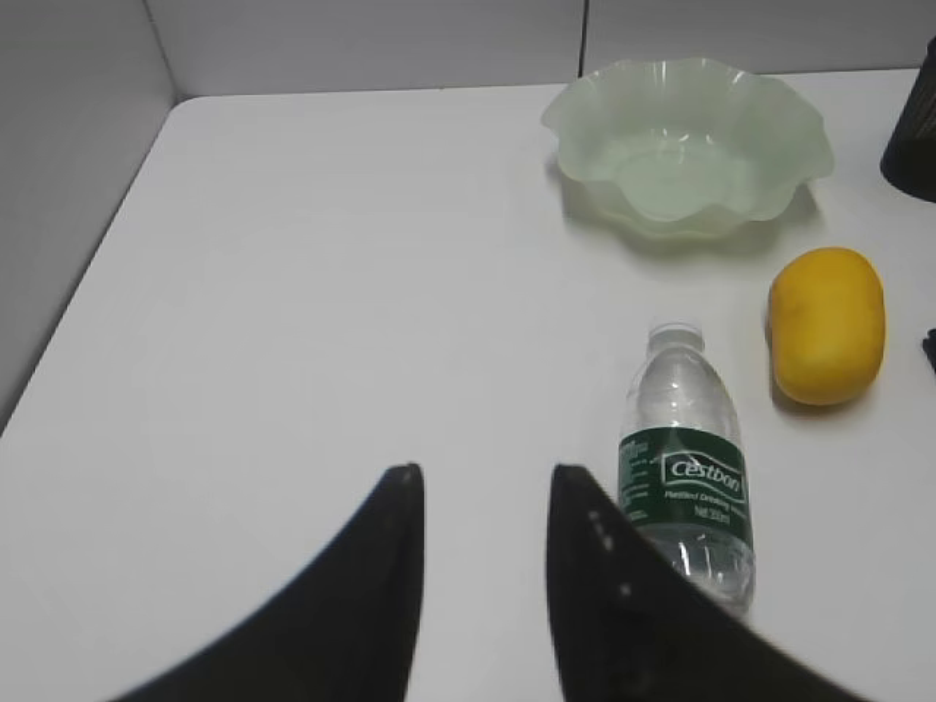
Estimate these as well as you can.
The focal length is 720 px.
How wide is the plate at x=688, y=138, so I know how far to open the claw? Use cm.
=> 19.3 cm
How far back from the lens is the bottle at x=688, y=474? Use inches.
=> 13.3 in
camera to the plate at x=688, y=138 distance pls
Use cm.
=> 61.3 cm
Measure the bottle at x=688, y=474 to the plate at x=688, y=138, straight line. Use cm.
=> 36.7 cm
